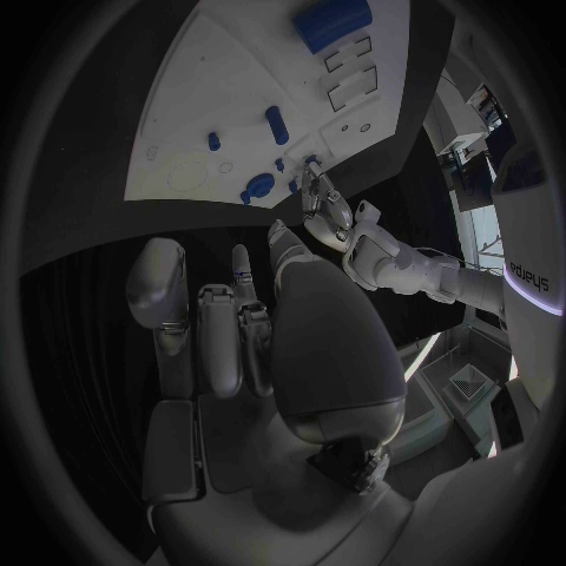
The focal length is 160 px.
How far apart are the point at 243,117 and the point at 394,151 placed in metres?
0.464

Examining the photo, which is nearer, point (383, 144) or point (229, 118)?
point (229, 118)

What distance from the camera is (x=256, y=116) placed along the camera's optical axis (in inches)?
5.67

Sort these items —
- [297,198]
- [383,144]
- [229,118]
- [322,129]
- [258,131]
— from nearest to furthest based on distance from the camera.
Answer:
[229,118]
[258,131]
[322,129]
[383,144]
[297,198]

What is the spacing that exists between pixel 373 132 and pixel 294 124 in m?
0.187

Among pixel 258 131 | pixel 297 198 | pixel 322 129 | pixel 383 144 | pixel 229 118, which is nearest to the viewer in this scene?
pixel 229 118

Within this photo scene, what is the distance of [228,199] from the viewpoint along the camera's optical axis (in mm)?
320

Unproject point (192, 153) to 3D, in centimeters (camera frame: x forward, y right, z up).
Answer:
(16.5, -11.5, 13.7)

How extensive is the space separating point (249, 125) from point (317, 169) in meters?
0.170

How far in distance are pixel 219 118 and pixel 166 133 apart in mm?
58

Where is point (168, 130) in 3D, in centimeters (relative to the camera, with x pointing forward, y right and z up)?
(10.8, -11.3, 12.4)

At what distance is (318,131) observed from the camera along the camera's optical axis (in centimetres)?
21.5

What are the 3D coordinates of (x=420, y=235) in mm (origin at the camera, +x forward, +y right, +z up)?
(983, 1170, 313)

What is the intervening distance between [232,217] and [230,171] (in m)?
0.197

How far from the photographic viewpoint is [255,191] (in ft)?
1.002

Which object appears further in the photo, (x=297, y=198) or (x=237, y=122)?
(x=297, y=198)

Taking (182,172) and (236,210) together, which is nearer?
(182,172)

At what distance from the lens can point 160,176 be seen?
0.166m

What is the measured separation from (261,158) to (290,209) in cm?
33.9

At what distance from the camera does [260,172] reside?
279mm

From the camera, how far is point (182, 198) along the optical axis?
0.780 feet

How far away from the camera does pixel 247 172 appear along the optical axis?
26.1 cm

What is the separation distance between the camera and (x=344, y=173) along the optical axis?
1.365 ft
